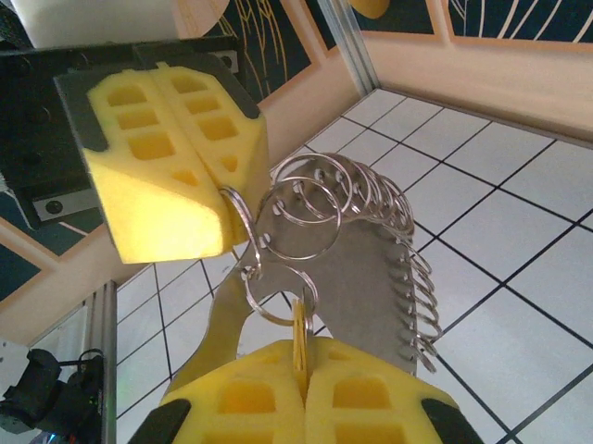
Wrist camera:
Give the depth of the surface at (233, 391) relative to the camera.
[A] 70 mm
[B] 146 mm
A
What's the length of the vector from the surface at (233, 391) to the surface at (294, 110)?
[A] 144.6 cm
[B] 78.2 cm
B
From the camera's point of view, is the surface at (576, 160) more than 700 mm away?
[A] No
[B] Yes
A
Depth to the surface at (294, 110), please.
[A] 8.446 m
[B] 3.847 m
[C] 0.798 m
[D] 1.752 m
C
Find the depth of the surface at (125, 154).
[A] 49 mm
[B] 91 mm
B
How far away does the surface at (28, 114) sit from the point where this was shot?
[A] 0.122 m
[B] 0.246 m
A
